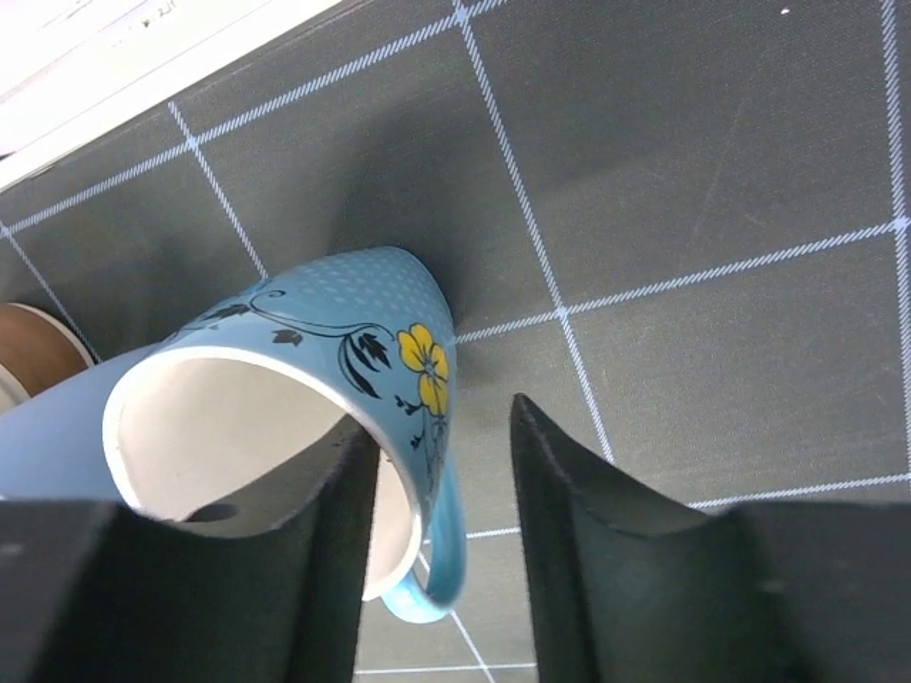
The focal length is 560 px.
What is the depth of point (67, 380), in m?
0.206
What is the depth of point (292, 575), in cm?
6.4
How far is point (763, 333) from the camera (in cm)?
19.5
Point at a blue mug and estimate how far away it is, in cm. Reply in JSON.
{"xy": [333, 337], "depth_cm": 12.5}
